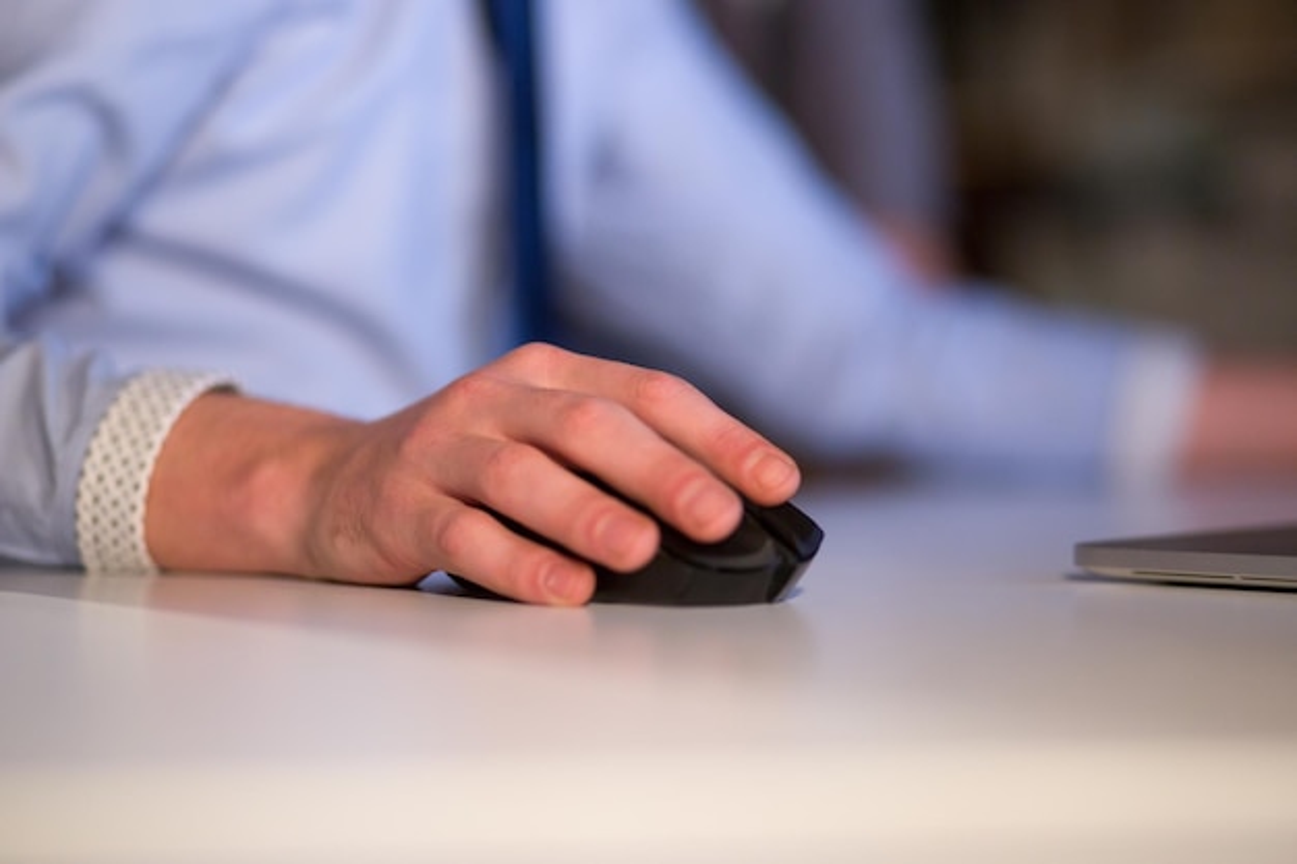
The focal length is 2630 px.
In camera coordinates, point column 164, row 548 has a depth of 0.808m.
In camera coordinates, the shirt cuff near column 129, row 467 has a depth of 0.819m.
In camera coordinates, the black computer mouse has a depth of 0.703m.
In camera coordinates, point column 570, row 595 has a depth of 0.711m.
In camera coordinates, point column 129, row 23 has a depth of 0.960m.
